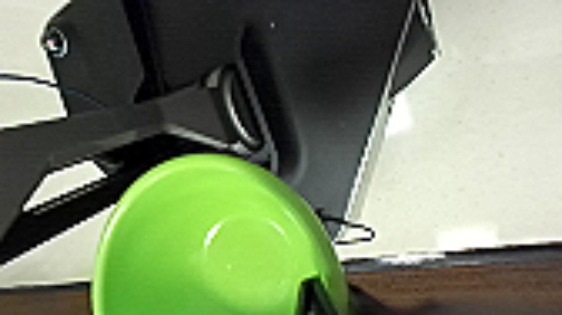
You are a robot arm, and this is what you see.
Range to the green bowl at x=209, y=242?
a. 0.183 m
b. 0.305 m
a.
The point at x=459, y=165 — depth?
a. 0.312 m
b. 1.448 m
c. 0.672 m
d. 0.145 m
c.
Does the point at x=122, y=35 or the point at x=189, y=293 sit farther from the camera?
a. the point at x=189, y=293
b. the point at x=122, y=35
b.
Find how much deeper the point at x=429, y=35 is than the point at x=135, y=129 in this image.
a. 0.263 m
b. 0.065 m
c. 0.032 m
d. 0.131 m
d.
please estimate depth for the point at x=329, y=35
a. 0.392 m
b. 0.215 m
a.
